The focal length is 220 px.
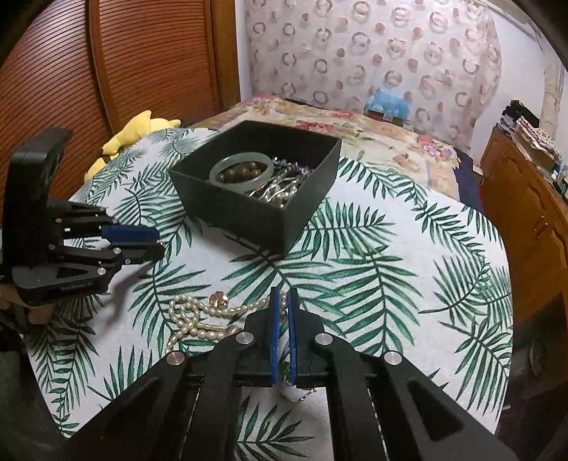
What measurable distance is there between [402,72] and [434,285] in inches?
76.95

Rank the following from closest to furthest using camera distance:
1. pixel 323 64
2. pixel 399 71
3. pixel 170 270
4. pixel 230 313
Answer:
pixel 230 313, pixel 170 270, pixel 399 71, pixel 323 64

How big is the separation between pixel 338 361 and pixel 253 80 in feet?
8.155

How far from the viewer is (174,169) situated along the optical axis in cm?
19.1

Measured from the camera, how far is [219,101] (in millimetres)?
1229

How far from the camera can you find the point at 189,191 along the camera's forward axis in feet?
0.625

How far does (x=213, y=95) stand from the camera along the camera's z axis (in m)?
1.159

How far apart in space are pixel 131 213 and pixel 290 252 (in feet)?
0.690

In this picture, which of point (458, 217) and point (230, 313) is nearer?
point (230, 313)

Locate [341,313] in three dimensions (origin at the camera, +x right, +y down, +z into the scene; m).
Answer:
(0.043, 0.062, 0.154)

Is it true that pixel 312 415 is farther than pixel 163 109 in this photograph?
No

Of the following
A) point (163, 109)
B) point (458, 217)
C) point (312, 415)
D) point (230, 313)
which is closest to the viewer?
point (312, 415)

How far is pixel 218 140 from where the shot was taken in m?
0.230

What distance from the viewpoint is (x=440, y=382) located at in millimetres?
106

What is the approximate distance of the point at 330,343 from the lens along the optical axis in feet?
0.243

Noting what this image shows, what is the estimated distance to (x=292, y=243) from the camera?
0.192 meters

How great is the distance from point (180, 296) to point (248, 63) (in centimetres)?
241.8

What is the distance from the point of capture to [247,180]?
9.13 inches

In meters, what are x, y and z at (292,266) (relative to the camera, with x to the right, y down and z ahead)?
(0.007, 0.030, 0.182)

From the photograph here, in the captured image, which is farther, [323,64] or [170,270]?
[323,64]

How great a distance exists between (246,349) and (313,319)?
0.109 ft

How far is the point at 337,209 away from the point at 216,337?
166 mm

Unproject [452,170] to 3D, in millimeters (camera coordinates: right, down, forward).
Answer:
(846, -317, 853)
